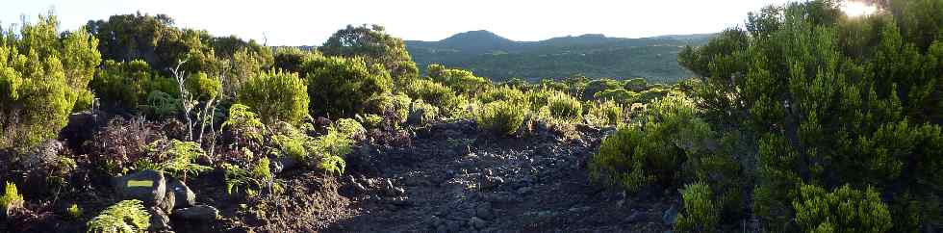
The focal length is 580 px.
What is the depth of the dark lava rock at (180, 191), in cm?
468.0
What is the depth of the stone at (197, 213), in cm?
455.1
